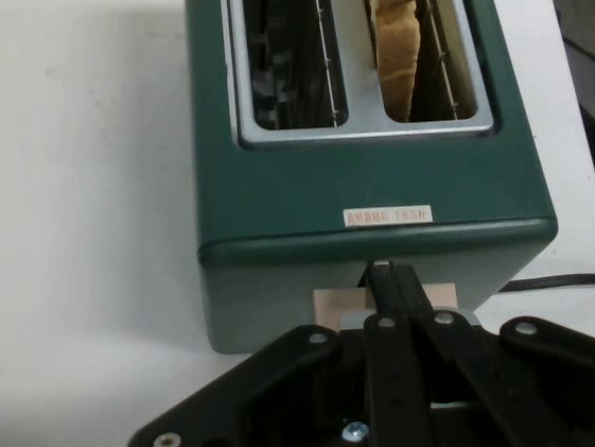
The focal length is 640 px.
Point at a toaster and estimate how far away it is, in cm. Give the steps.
Pixel: (318, 186)
Endpoints: (195, 164), (534, 148)
Size in pixels = √((534 - 195)² + (164 - 148)²) = 339 px
Actual size ≈ 12.2 cm
Distance = focal length × actual size / size in pixels = 640 × 12.2 / 339 = 23.0 cm
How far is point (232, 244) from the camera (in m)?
0.211
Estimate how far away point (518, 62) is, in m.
0.448
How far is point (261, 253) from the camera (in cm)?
21.3
